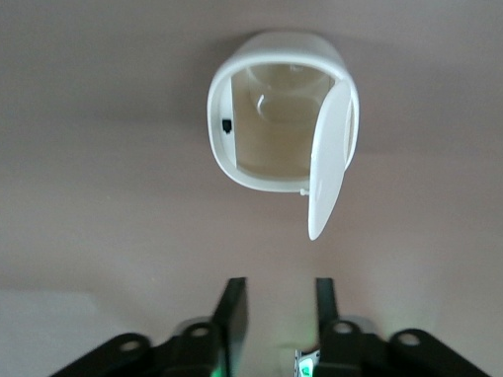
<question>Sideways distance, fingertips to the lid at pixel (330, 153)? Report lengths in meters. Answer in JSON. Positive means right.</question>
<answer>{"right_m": 0.026}</answer>
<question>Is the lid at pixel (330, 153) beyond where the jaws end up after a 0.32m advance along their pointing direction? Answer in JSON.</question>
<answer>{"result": false}</answer>
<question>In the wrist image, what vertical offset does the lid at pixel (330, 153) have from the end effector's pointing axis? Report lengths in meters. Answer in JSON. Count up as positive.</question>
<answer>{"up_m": 0.040}</answer>
